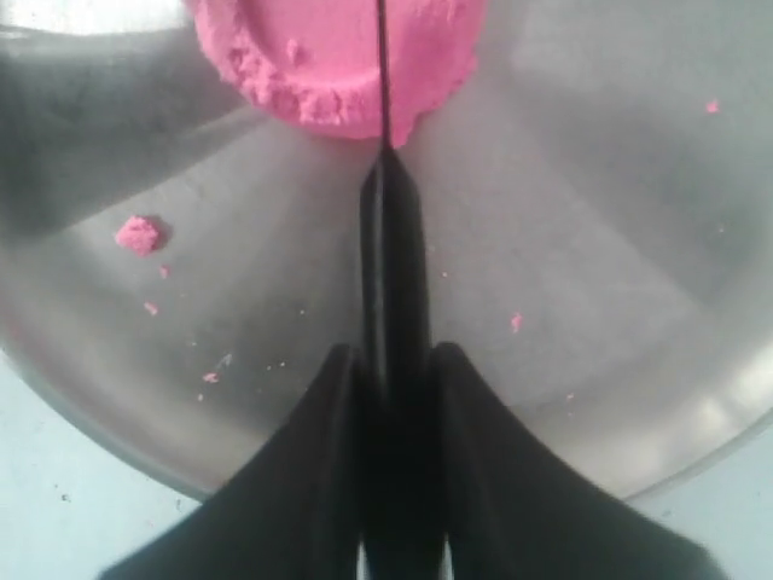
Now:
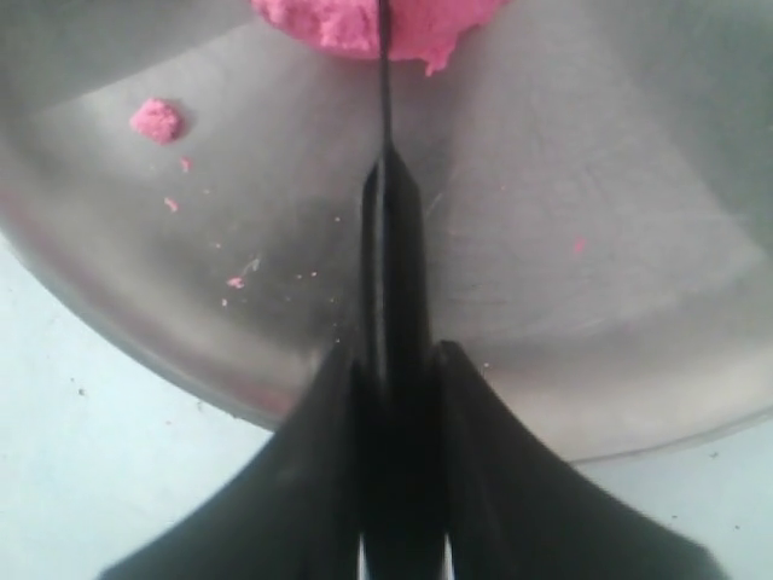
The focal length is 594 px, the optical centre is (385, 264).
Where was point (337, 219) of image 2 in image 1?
[302, 312]
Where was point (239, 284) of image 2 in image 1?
[214, 379]
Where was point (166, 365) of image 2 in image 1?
[145, 460]
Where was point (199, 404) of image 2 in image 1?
[178, 502]
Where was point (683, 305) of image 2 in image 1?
[621, 370]
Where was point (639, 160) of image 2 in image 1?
[563, 243]
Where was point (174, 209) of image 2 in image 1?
[154, 312]
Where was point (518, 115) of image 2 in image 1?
[455, 212]
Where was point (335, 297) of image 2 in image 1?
[303, 385]
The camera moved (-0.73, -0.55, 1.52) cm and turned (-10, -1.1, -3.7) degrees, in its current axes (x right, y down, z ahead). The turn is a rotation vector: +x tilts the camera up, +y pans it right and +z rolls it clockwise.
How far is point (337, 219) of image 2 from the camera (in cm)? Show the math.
Same point in image 1: (302, 312)
Lens distortion: small
Corrected for the turn = (302, 312) rotated by (10, 1.1, 3.7) degrees = (314, 203)
Parallax in x = 314 - 337 = -23 px
Pixels from centre = 314 - 385 = -71 px
Depth = (focal length · move right - pixels from centre · move ahead) / parallax = (594 · (-0.73) - (-71) · 1.52) / (-23) = (-433.62 - (-107.92)) / (-23) = -325.7 / (-23) = 14.2 cm
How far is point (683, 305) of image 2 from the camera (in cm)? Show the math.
Same point in image 1: (621, 370)
Lens distortion: small
Corrected for the turn = (621, 370) rotated by (10, 1.1, 3.7) degrees = (626, 281)
Parallax in x = 626 - 683 = -57 px
Pixels from centre = 626 - 385 = 241 px
Depth = (focal length · move right - pixels from centre · move ahead) / parallax = (594 · (-0.73) - 241 · 1.52) / (-57) = (-433.62 - 366.32) / (-57) = -799.94 / (-57) = 14.0 cm
